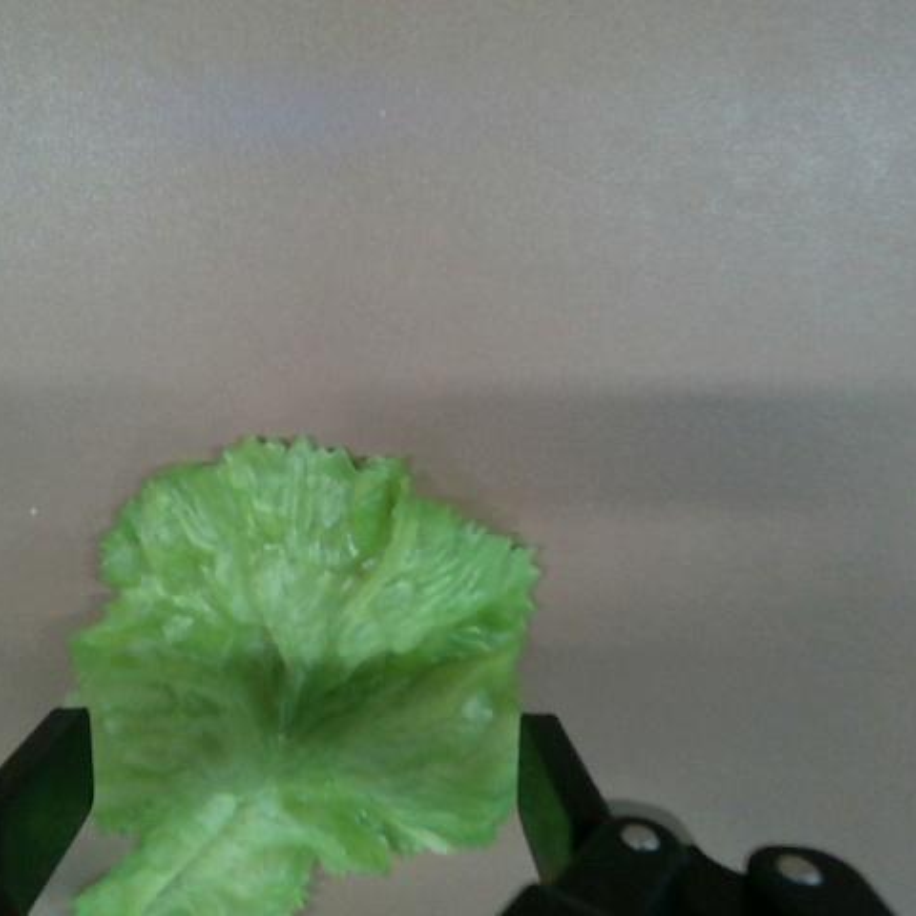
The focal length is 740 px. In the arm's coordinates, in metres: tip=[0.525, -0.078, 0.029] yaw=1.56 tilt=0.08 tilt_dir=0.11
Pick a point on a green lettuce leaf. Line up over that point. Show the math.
Green lettuce leaf: at (298, 663)
Where the gripper would land: (314, 684)
Gap right in the image ≈ -0.004 m
Gap up in the image ≈ 0.005 m
Image right, in the arm's axes = (cos(yaw), sin(yaw)) = (cos(1.56), sin(1.56)) = (0.011, 1.000)
Image up, in the arm's axes = (-sin(yaw), cos(yaw)) = (-1.000, 0.011)
Move = gap right * image right + gap up * image up = -0.004 * (0.011, 1.000) + 0.005 * (-1.000, 0.011) = (-0.005, -0.004) m
Target = tip + move = (0.525, -0.078) + (-0.005, -0.004) = (0.520, -0.082) m
Distance to move = sqrt((-0.005)^2 + (-0.004)^2) = 0.006 m
Lined up to begin with (within 0.02 m)? 0.006 < 0.02, so yes
